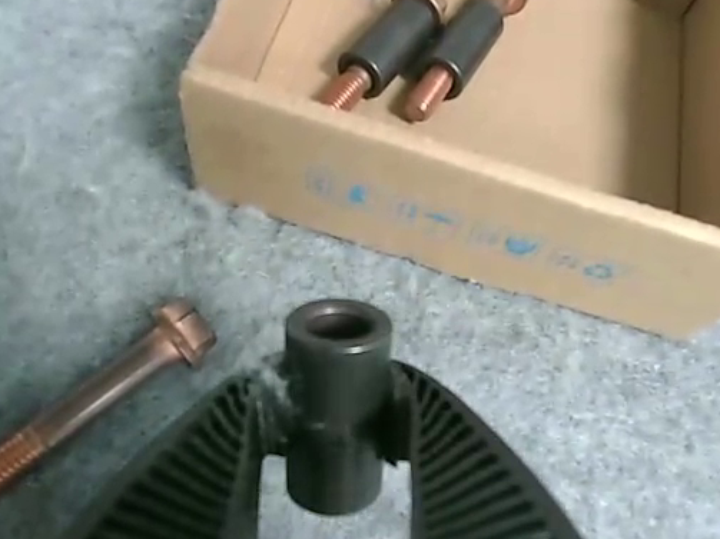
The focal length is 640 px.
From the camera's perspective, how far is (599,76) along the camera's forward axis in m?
0.237

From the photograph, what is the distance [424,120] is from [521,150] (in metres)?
0.035

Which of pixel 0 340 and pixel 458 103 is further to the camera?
pixel 458 103

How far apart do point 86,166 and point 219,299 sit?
0.058m

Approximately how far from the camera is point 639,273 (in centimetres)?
16.7

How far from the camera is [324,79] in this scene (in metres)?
0.217

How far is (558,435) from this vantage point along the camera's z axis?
0.175 meters

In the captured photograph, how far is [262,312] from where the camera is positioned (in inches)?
7.03

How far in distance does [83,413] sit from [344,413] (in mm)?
77

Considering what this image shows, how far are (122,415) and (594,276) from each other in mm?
127

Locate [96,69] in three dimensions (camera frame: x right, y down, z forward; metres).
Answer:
(-0.083, -0.064, 0.205)

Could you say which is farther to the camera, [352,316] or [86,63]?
[86,63]

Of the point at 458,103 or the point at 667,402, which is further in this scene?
the point at 458,103

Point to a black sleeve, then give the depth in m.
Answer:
(337, 389), 0.109 m

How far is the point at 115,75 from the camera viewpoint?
0.675 feet

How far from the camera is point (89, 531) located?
79 mm

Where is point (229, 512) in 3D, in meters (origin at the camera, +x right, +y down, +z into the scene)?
(-0.017, 0.032, 0.088)

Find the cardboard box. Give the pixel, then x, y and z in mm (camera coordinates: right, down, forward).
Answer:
(468, 238), at (29, -8, 172)

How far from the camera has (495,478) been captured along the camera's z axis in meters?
0.093
